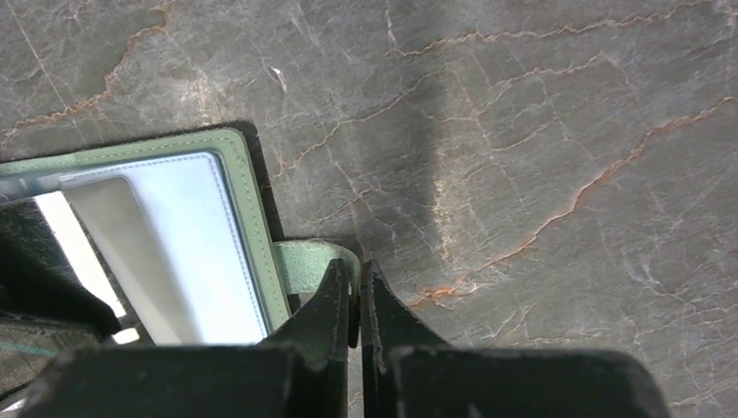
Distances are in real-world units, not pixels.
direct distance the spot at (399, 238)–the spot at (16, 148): 13.6 centimeters.
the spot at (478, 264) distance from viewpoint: 15.8 centimeters.
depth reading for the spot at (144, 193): 14.4 centimeters.
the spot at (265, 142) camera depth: 14.2 centimeters.
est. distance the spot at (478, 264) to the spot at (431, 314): 2.8 centimeters.
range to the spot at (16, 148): 14.5 centimeters.
